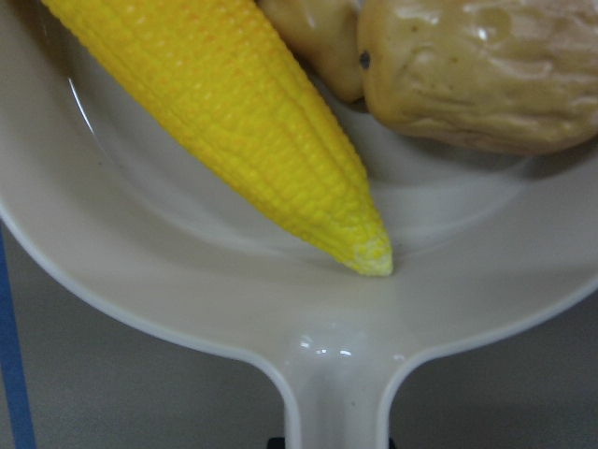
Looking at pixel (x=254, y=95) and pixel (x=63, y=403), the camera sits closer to pixel (x=254, y=95).
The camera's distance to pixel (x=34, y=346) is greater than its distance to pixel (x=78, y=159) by 35 mm.
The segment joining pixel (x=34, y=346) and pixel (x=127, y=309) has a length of 104 mm.
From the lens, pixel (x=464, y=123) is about 134 mm away.
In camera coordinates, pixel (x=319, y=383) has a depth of 140 mm.
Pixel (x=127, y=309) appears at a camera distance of 130 mm.
